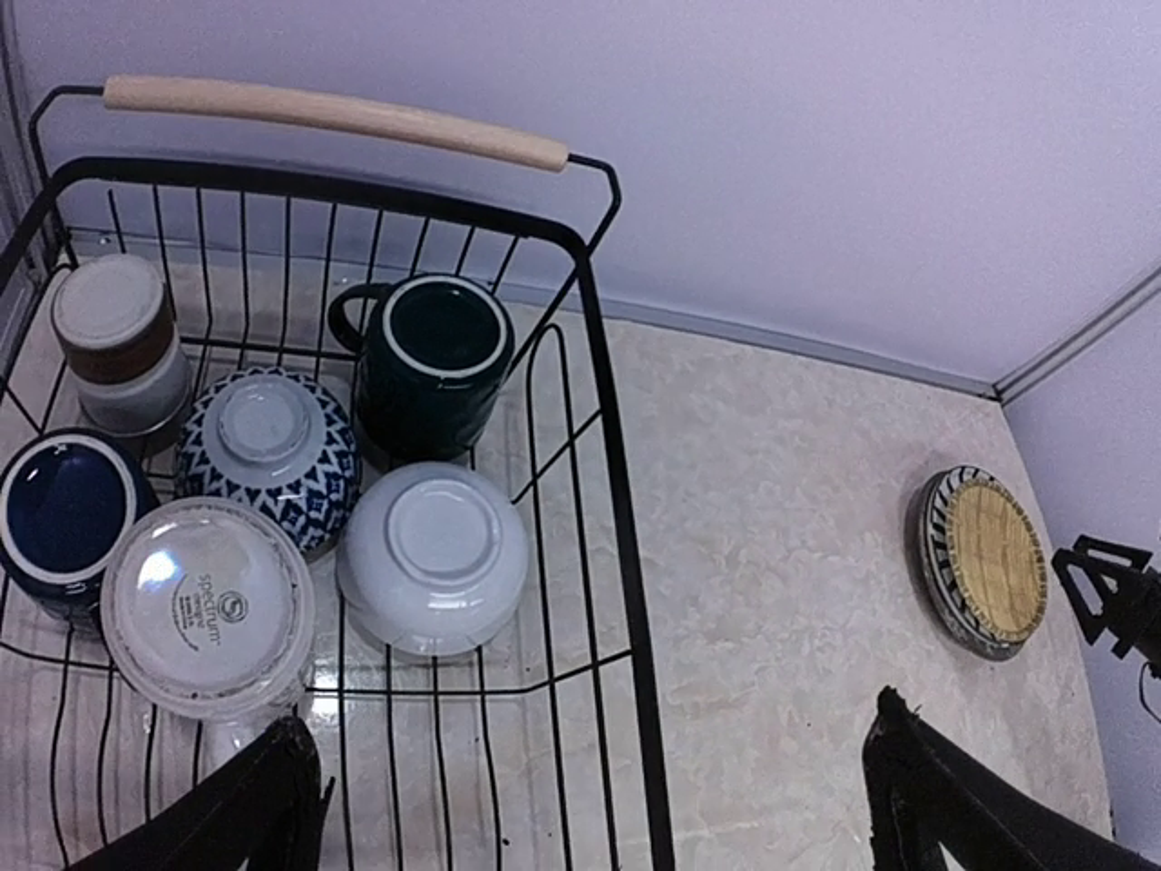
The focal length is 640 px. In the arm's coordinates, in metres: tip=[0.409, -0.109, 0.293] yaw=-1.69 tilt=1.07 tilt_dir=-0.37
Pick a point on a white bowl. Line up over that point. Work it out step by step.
White bowl: at (432, 548)
Where the gripper would land: (387, 776)
Gap right in the picture ~ 0.006 m
Gap up in the picture ~ 0.112 m
Picture right, in the arm's axes = (cos(yaw), sin(yaw)) = (cos(-1.69), sin(-1.69)) = (-0.119, -0.993)
Picture up, in the arm's axes = (-sin(yaw), cos(yaw)) = (0.993, -0.119)
Move = gap right * picture right + gap up * picture up = 0.006 * (-0.119, -0.993) + 0.112 * (0.993, -0.119) = (0.111, -0.019) m
Goal = tip + move = (0.409, -0.109) + (0.111, -0.019) = (0.520, -0.128) m
Length of the move = sqrt(0.111**2 + (-0.019)**2) = 0.113 m
Lined up already (within 0.02 m)? 0.113 >= 0.02, so no
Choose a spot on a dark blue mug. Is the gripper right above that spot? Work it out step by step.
Dark blue mug: at (75, 490)
Where the gripper would land: (387, 776)
Gap right in the picture ~ -0.168 m
Gap up in the picture ~ 0.094 m
Picture right, in the arm's axes = (cos(yaw), sin(yaw)) = (cos(-1.69), sin(-1.69)) = (-0.119, -0.993)
Picture up, in the arm's axes = (-sin(yaw), cos(yaw)) = (0.993, -0.119)
Move = gap right * picture right + gap up * picture up = -0.168 * (-0.119, -0.993) + 0.094 * (0.993, -0.119) = (0.113, 0.156) m
Goal = tip + move = (0.409, -0.109) + (0.113, 0.156) = (0.522, 0.047) m
Length of the move = sqrt(0.113**2 + 0.156**2) = 0.193 m
Lined up (within 0.02 m)? 0.193 >= 0.02, so no
